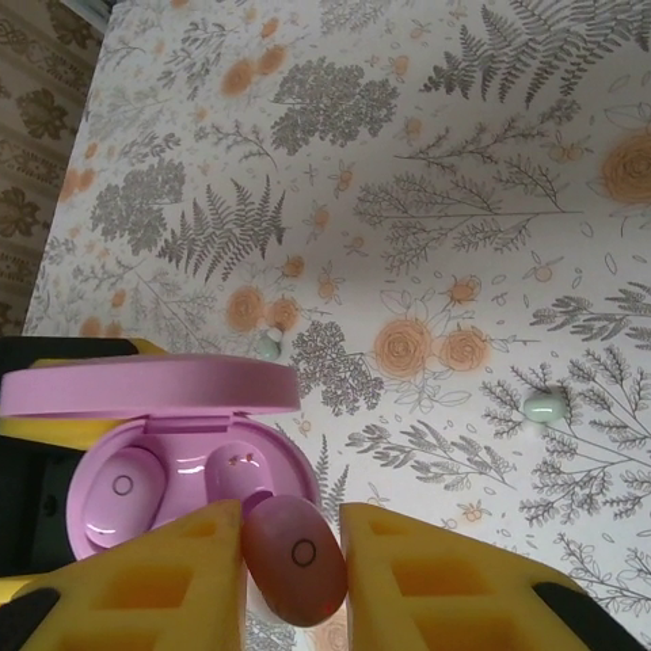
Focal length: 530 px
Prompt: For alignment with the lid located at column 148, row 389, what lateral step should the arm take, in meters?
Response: 0.024 left

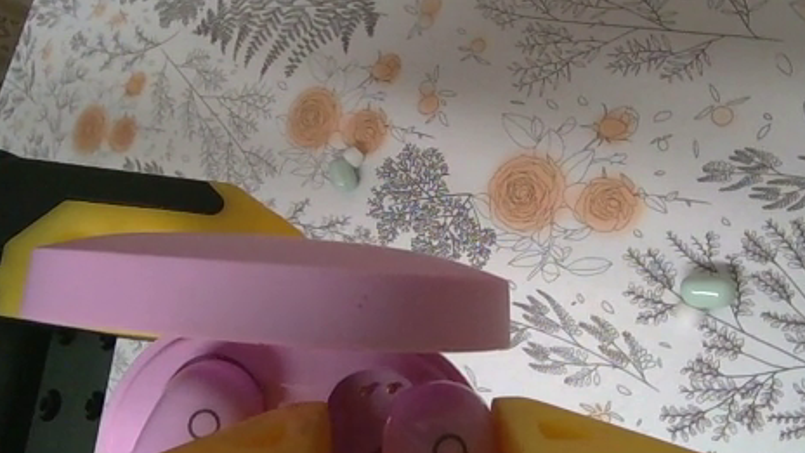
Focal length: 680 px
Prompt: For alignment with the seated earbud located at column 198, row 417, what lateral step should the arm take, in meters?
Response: 0.028 left

